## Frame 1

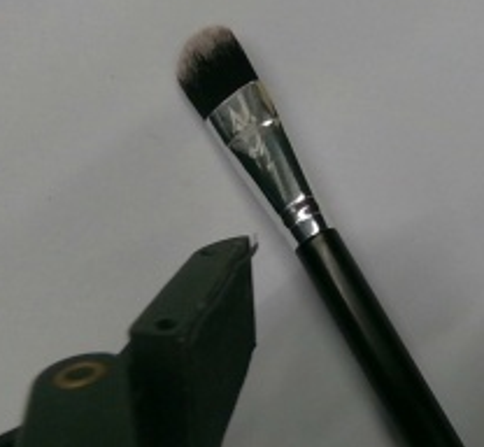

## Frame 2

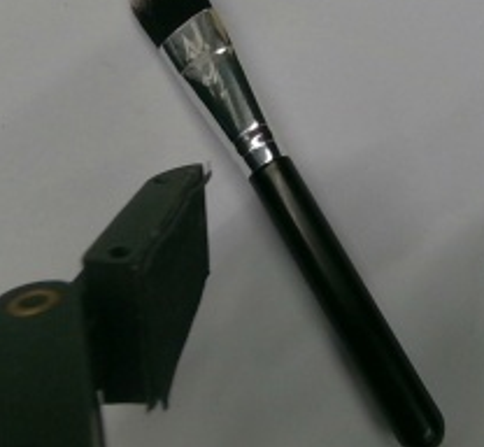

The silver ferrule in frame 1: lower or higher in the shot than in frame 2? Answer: lower
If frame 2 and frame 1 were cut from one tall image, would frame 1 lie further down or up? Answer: up
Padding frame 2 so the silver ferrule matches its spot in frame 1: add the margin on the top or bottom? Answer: top
